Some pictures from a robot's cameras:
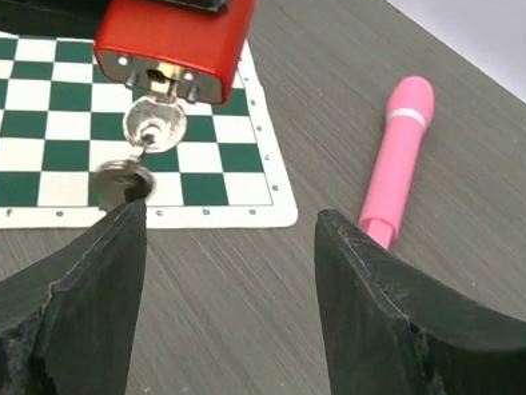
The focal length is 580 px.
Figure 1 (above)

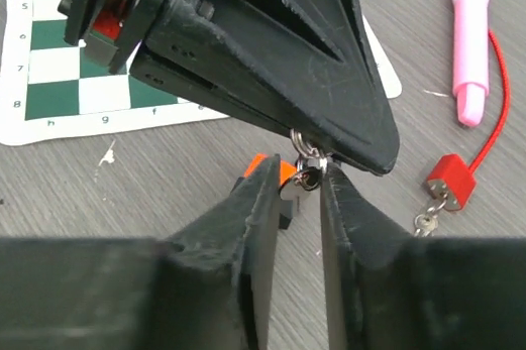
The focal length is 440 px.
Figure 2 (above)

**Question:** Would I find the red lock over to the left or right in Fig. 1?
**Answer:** Left.

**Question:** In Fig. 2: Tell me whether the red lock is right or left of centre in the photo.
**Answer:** Right.

